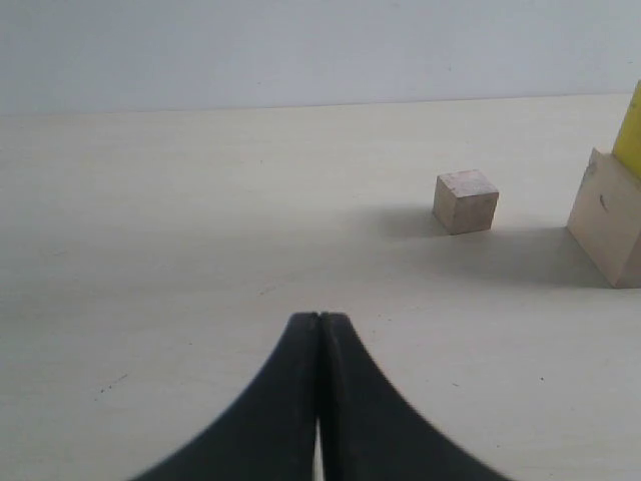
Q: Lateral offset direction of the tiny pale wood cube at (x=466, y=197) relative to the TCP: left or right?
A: Right
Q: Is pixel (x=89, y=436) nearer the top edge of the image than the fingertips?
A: No
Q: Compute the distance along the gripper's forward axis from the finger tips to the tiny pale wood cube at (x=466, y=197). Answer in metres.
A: 0.295 m
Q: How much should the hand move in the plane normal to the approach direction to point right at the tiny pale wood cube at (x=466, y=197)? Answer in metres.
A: 0.122 m to the right, 0.058 m down
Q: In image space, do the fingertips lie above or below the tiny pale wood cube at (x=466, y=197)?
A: Below
